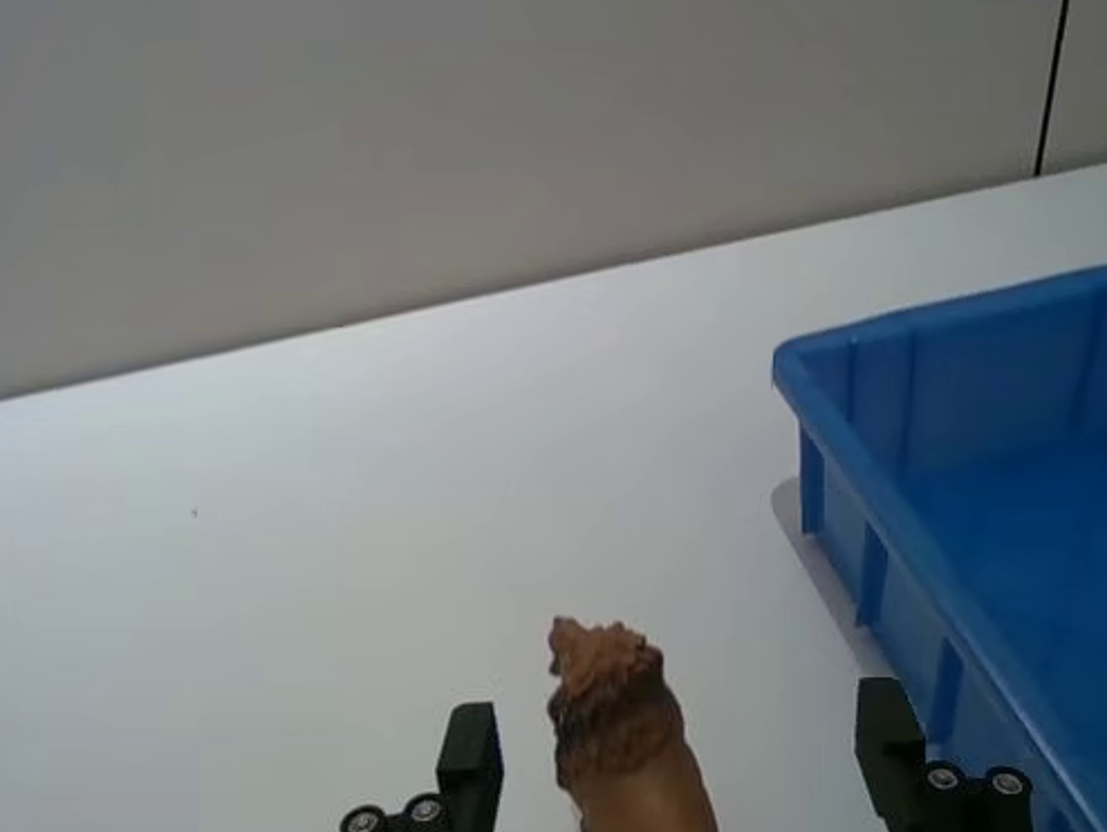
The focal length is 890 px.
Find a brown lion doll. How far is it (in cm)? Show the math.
Pixel: (626, 765)
Opposite edges: (562, 786), (687, 744)
Span in the image = √((687 − 562)² + (786 − 744)²) = 132 px
True span ≈ 2.8 cm
Distance from the camera = focal length × true span ÷ span in the image = 890 × 2.8 ÷ 132 = 18.9 cm
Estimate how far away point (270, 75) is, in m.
0.405
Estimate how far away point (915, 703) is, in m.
0.257
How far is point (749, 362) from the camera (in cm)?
41.3
